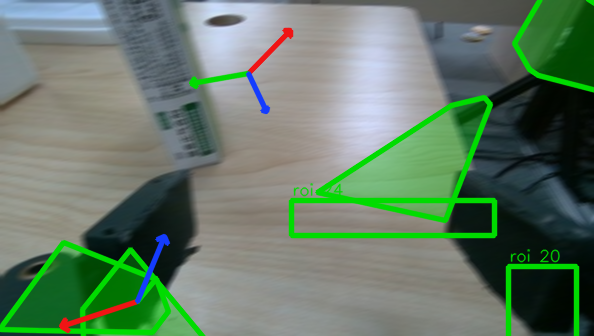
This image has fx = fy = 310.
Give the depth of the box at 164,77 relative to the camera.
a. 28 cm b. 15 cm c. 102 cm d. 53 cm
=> b
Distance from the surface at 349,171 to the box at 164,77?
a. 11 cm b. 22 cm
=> a
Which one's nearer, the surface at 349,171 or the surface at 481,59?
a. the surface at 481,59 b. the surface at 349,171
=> b
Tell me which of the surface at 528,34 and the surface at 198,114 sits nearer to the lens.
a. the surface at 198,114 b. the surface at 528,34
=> a
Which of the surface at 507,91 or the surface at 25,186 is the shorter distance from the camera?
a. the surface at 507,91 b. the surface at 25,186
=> b
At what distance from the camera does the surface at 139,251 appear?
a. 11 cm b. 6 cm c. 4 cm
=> b
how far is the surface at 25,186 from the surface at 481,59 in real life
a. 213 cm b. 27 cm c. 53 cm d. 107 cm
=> a
